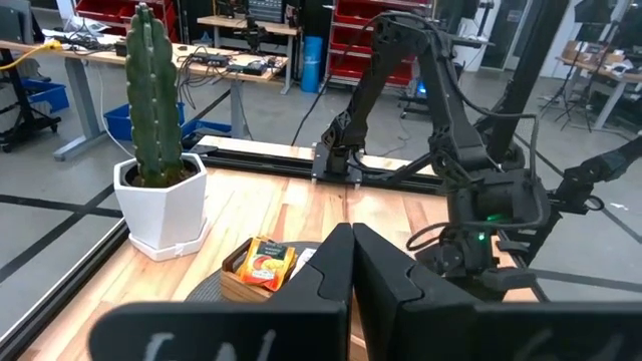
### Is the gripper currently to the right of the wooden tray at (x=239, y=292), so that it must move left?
Yes

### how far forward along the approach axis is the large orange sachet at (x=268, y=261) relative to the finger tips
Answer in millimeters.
Around 309 millimeters forward.

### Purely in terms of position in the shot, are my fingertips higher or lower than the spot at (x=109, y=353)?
In the shot, the fingertips appear higher than the spot at (x=109, y=353).

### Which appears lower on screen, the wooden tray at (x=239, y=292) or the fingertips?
The wooden tray at (x=239, y=292) is lower in the picture.

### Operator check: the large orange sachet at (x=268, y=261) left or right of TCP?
Left, judging by the image.

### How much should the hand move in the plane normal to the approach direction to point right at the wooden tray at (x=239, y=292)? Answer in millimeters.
It's 131 millimeters left and 247 millimeters down in the gripper's frame.

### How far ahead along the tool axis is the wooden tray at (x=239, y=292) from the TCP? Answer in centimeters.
Still 28.3 centimeters.

